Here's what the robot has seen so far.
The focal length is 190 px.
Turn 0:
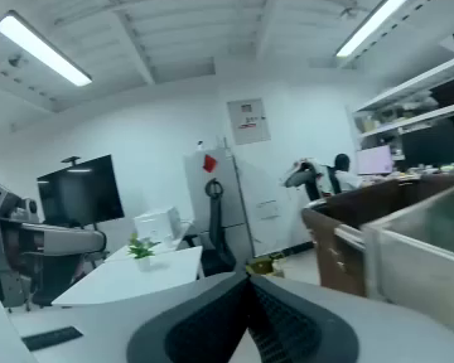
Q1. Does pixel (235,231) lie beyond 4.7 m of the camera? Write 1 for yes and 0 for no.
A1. 0

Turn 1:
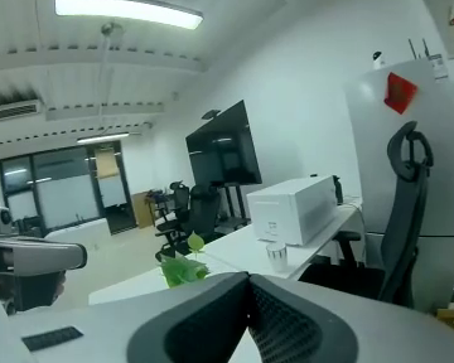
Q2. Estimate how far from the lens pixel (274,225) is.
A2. 0.85 m

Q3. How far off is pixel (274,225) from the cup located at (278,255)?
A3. 0.24 m

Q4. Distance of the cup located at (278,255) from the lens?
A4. 0.62 m

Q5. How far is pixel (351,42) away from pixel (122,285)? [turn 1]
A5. 2.10 m

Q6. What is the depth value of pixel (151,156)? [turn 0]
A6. 2.51 m

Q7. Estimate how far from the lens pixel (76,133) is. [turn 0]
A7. 2.55 m

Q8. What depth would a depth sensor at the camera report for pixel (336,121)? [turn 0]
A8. 2.44 m

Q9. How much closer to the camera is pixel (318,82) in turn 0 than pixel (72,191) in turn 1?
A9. 1.78 m

